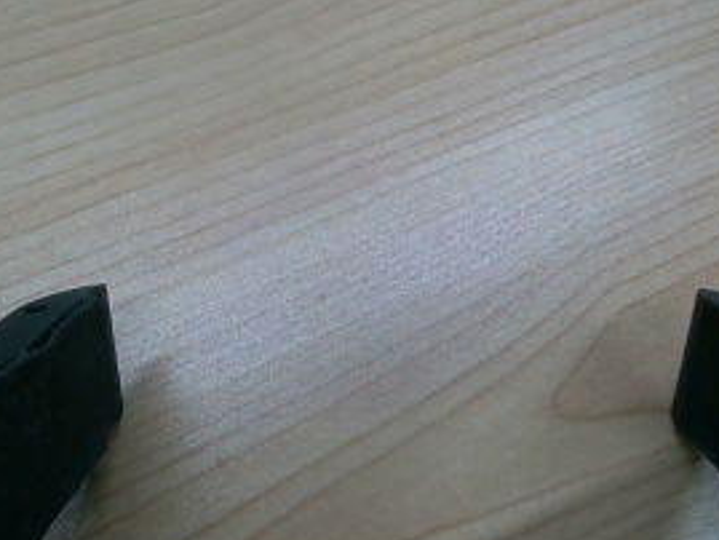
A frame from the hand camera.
Depth-wise, the point at 346,70 or the point at 576,383: which comes first?

point at 576,383

Is the point at 706,434 nearer the camera than the point at 511,172, or is it the reverse?

point at 706,434

At what distance from the camera does the point at 586,231 appear? [inches] No need to be exact.

5

Range to the point at 431,78? [inches] No need to be exact.

5

Measure how far the point at 706,108 and the point at 586,231 are from each other. [inches] No need to be exact.

2

How much distance separates the camera from the point at 706,108? [inches] No need to be exact.

5

